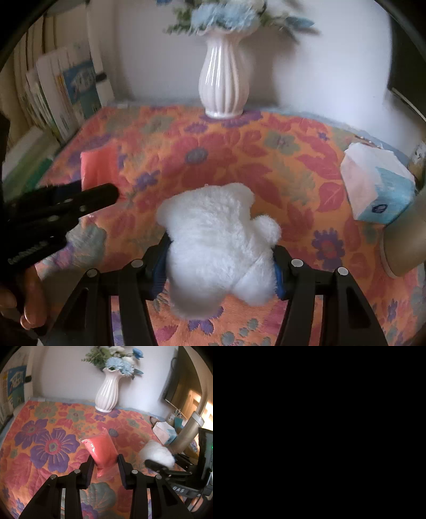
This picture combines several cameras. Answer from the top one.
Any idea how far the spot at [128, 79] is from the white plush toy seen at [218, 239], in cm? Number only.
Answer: 52.0
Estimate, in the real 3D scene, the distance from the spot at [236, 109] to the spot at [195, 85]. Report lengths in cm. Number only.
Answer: 17.0
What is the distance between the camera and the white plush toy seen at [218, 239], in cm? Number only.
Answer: 7.8
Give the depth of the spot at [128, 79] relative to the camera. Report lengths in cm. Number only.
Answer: 36.0
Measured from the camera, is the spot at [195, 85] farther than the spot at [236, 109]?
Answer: yes
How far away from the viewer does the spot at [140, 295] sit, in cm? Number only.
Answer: 5.3
